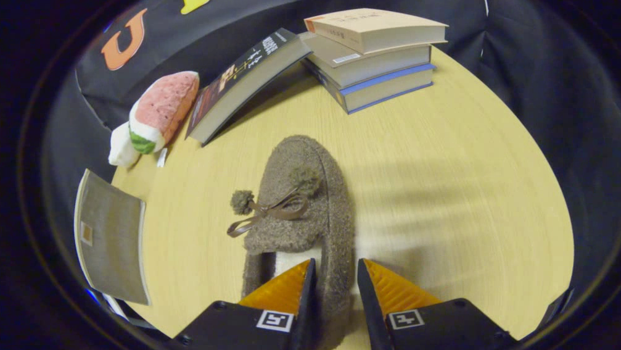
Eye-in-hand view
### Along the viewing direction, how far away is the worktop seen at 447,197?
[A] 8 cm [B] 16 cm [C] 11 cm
[B]

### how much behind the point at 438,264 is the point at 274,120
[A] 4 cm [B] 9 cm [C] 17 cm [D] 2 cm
[C]

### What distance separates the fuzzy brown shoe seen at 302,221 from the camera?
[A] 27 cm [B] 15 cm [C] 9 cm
[B]

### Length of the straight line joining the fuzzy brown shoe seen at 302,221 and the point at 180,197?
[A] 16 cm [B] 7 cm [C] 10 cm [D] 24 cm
[D]

